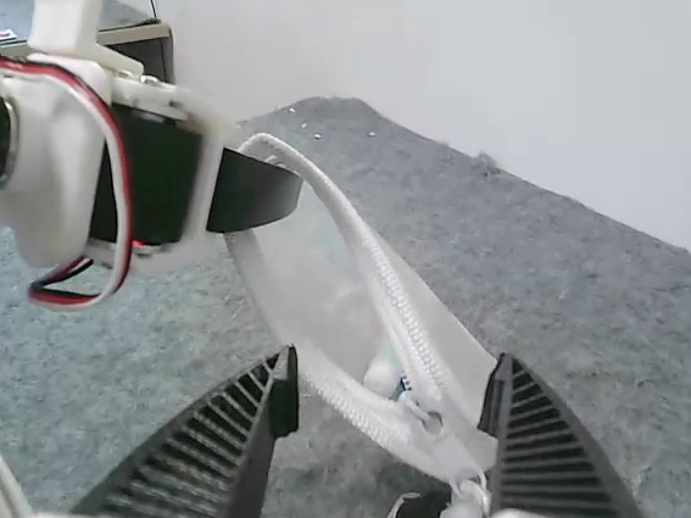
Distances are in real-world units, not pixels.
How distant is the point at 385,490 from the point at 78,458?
0.172 metres

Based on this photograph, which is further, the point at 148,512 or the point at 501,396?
the point at 501,396

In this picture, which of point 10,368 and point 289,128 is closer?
point 10,368

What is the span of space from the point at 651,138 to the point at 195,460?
1.667 feet

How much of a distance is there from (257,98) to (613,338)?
0.862 metres

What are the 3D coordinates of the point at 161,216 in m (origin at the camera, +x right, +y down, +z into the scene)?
(-0.045, -0.011, 0.136)

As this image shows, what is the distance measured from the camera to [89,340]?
1.276ft

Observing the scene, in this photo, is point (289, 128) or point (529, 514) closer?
point (529, 514)

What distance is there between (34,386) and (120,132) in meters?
0.294

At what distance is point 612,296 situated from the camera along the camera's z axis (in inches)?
16.88

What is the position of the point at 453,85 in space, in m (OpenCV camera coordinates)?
(0.128, -0.205, 0.649)

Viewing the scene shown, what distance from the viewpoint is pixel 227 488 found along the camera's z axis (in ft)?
0.287

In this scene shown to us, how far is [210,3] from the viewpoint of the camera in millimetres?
1121

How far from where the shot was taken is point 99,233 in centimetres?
13.6

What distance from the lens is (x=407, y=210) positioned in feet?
1.772

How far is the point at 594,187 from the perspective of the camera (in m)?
0.540

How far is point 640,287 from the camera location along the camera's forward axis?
43.9 cm

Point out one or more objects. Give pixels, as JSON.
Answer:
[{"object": "pouch", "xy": [310, 276]}]
